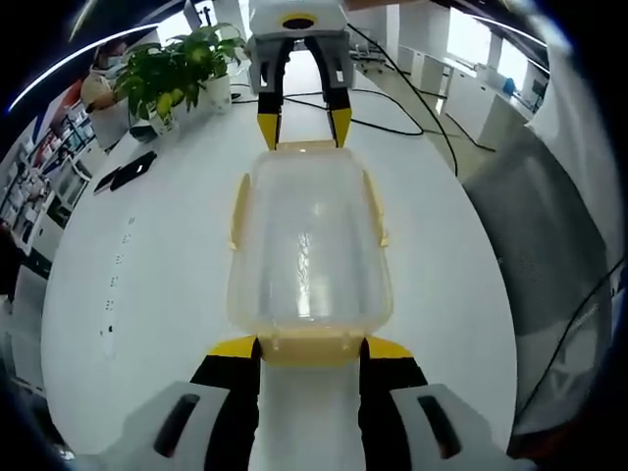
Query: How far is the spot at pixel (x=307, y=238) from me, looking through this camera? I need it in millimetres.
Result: 206 millimeters
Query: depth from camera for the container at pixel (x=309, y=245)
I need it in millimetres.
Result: 203 millimeters
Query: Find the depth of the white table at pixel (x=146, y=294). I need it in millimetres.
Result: 215 millimeters
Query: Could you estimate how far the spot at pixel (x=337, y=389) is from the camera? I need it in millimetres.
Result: 159 millimeters
